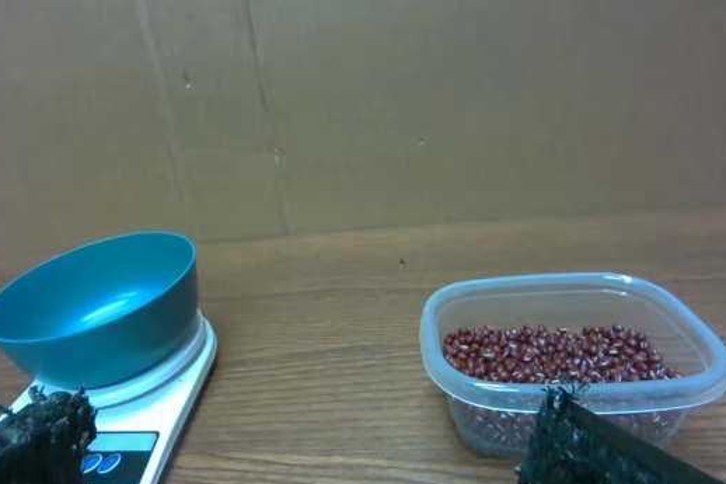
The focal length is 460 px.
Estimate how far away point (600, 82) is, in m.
0.504
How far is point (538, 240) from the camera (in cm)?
52.6
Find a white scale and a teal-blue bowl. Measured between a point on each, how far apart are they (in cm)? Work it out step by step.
White scale: at (143, 406), depth ≈ 34.2 cm
Teal-blue bowl: at (133, 279), depth ≈ 44.3 cm
Difference in the image plane ≈ 10.1 cm
Depth difference = 44.3 − 34.2 = 10.1 cm
Total distance = √(difference in the image plane² + depth difference²) = √(10.1² + 10.1²) = 14.3 cm
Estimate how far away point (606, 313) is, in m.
0.318
